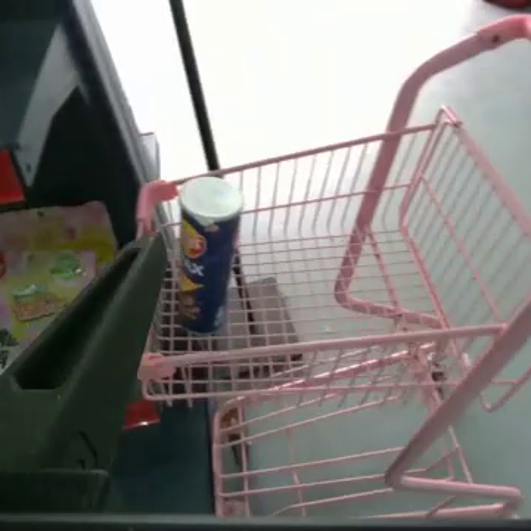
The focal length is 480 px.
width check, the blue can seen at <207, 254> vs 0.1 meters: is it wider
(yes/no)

No.

